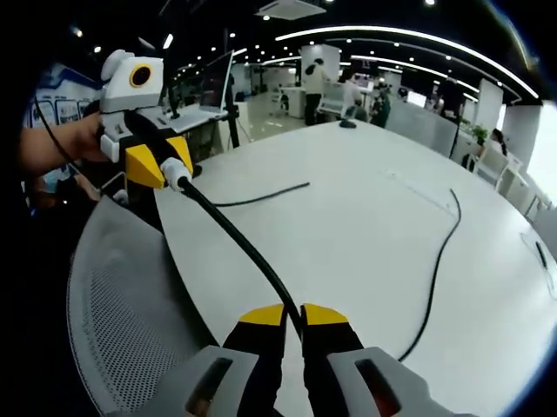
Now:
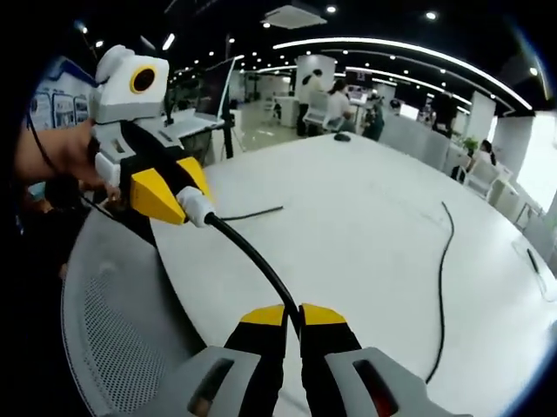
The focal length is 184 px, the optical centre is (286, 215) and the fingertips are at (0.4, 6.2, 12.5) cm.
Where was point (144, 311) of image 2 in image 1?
[150, 299]
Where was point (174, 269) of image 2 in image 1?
[181, 257]
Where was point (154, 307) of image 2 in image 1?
[161, 295]
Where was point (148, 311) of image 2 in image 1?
[155, 299]
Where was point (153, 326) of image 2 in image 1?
[160, 314]
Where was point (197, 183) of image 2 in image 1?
[181, 156]
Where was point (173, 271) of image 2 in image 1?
[179, 257]
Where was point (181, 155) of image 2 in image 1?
[171, 135]
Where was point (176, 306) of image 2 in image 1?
[183, 294]
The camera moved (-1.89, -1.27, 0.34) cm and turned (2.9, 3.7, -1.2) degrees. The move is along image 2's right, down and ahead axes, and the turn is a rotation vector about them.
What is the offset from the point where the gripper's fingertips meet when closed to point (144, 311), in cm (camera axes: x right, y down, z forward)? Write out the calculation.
In image 1: (150, 299)
Lens distortion: too large to triangulate
Depth ≈ 17.4 cm
Right of the camera ≈ -20.1 cm
Down from the camera ≈ 13.5 cm
Offset = (right, down, depth) − fingertips = (-20.1, 13.5, 17.4) − (0.4, 6.2, 12.5) = (-20.5, 7.3, 4.9) cm
Between the fingers? no
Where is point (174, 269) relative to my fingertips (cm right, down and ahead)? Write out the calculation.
In image 1: (181, 257)
Lens distortion: too large to triangulate
Depth ≈ 27.7 cm
Right of the camera ≈ -20.2 cm
Down from the camera ≈ 9.7 cm
Offset = (right, down, depth) − fingertips = (-20.2, 9.7, 27.7) − (0.4, 6.2, 12.5) = (-20.6, 3.5, 15.2) cm
Between the fingers? no
